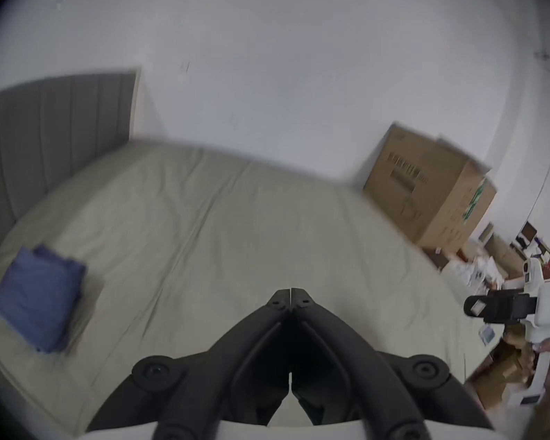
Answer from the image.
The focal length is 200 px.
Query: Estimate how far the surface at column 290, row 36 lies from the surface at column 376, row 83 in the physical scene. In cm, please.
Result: 55.7
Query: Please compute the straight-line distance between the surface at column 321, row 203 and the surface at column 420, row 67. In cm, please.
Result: 115.7
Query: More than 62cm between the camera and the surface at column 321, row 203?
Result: Yes.
